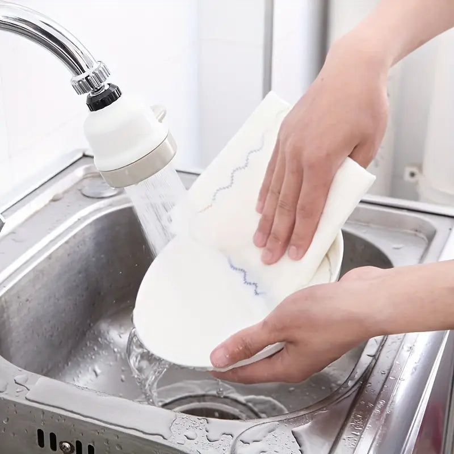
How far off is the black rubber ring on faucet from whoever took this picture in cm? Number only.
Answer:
75.4
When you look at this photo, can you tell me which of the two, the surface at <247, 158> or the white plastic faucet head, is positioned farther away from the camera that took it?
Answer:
surface at <247, 158>
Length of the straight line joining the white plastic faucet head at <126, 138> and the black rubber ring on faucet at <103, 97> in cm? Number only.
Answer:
3.4
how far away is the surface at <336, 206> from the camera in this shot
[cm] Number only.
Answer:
92.3
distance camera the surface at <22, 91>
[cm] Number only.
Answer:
104.9
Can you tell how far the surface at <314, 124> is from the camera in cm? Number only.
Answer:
92.0
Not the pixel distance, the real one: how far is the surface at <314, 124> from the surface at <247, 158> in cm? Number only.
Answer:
11.1
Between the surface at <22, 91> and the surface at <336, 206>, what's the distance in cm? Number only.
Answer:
35.3
